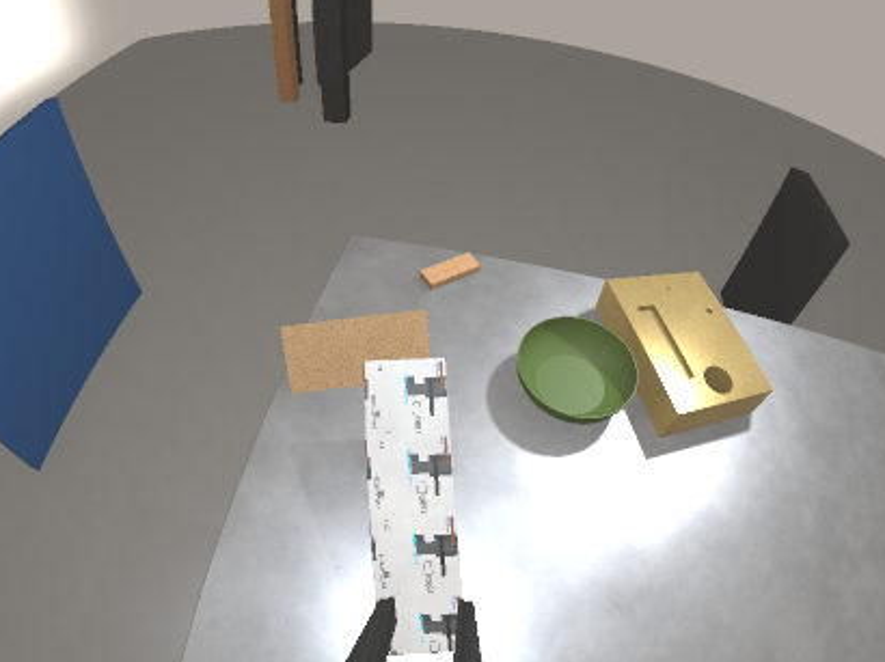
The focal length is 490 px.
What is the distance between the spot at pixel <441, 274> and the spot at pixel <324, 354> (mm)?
Around 162 mm
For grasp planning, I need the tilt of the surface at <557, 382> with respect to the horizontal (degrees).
Around 0°
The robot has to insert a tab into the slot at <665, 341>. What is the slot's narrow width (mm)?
Around 22 mm
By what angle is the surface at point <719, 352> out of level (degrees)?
Around 0°
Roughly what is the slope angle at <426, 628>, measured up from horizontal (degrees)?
Around 18°
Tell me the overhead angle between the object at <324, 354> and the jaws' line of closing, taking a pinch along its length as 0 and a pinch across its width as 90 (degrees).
Around 13°
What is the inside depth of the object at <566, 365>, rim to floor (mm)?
Around 32 mm
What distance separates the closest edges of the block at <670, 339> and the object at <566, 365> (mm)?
Around 10 mm
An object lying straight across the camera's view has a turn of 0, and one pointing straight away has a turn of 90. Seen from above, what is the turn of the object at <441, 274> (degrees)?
Around 31°
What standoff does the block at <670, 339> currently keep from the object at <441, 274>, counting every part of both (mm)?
Around 134 mm
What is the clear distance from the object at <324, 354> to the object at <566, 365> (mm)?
Around 79 mm
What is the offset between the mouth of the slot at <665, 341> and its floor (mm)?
Around 7 mm
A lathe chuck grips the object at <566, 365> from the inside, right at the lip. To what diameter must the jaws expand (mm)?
Around 111 mm
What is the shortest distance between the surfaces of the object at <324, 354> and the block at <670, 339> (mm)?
Around 192 mm
